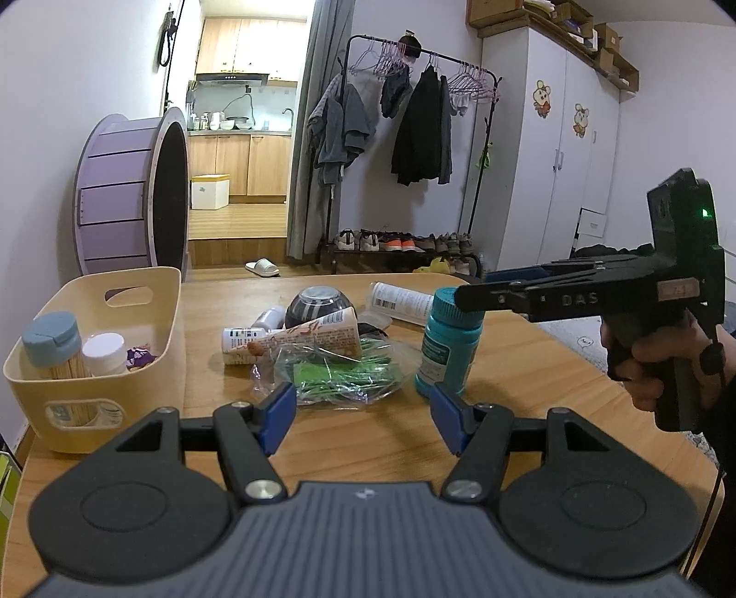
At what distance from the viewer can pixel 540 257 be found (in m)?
2.20

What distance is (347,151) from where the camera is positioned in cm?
167.4

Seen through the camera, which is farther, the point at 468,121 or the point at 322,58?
the point at 468,121

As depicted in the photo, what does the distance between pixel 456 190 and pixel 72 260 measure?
7.505 feet

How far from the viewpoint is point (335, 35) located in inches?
61.92

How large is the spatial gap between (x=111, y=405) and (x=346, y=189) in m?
2.06

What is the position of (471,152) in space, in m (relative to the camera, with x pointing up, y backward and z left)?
(1.104, -2.165, -0.751)

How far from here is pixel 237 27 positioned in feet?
8.45

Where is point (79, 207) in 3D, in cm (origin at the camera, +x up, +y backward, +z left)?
(30.7, -73.5, 86.4)

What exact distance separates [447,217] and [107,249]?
6.885 ft

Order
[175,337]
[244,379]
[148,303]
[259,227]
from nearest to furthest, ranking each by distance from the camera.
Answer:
[175,337] < [244,379] < [148,303] < [259,227]

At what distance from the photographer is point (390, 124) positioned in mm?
1950

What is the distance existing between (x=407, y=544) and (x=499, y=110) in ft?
7.99

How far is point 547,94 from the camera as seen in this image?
1.69 m

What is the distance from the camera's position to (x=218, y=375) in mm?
281

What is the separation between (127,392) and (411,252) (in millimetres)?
2018

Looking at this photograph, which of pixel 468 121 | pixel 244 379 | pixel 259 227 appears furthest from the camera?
pixel 259 227

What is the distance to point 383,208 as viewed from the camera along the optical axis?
2.18 metres

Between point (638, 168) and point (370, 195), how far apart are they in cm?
222.0

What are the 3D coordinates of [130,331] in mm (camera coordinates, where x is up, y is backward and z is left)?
(-25, -307, 253)

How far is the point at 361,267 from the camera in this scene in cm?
219.4

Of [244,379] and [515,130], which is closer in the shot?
[244,379]

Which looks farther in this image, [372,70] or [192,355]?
[372,70]
